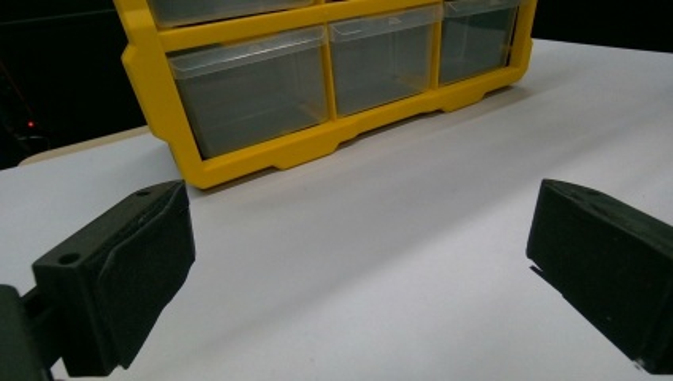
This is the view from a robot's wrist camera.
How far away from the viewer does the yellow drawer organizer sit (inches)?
About 10.8 inches.
